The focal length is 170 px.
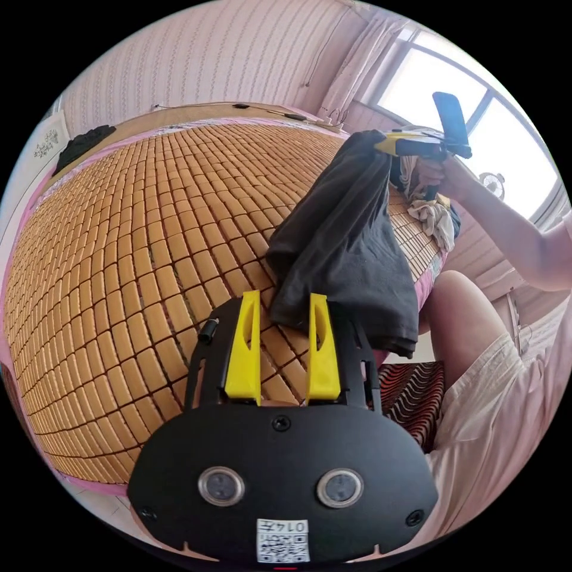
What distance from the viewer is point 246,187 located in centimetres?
25.4

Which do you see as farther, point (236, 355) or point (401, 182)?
point (401, 182)

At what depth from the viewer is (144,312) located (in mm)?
134

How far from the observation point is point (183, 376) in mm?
125

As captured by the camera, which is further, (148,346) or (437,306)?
(437,306)

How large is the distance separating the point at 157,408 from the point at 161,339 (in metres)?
0.07

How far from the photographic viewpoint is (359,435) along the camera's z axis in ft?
0.13

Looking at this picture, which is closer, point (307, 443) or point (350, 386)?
point (307, 443)

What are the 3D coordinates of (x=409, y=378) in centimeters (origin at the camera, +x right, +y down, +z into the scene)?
(25.8, 18.0, 27.0)

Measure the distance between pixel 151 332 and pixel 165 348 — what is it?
0.90 inches

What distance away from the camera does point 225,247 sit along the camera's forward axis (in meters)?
0.19

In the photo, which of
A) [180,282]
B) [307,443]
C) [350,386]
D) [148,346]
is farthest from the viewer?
[180,282]

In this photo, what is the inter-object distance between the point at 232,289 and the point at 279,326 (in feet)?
0.21

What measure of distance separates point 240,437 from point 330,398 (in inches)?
1.50

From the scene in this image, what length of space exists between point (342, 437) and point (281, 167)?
1.448 ft

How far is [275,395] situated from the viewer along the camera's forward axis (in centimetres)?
14.0

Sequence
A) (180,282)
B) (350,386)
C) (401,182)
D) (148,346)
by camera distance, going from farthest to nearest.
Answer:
(401,182), (180,282), (148,346), (350,386)

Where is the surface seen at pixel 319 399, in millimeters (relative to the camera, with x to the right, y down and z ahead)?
(13, 44, 60)

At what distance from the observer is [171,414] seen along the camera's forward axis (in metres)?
0.10

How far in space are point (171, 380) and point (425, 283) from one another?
0.48 metres

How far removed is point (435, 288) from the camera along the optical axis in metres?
0.35

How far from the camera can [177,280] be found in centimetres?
16.0

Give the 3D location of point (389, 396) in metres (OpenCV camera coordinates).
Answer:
(0.207, 0.211, 0.264)
